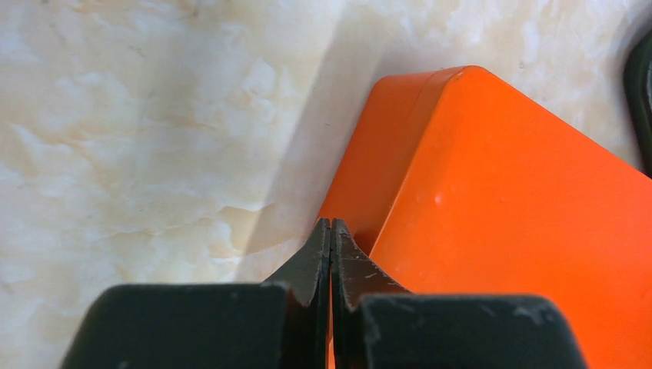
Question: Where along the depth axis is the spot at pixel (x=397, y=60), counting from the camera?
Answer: The range from the camera to the spot at pixel (x=397, y=60) is 18.8 centimeters.

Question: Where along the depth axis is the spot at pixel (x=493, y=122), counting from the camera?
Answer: The range from the camera to the spot at pixel (x=493, y=122) is 14.4 centimeters.

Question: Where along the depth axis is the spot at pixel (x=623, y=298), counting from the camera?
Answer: The range from the camera to the spot at pixel (x=623, y=298) is 19.5 centimeters.

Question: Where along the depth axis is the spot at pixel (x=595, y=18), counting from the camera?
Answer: The range from the camera to the spot at pixel (x=595, y=18) is 23.1 centimeters.

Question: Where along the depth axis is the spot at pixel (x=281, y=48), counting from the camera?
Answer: The range from the camera to the spot at pixel (x=281, y=48) is 16.6 centimeters.

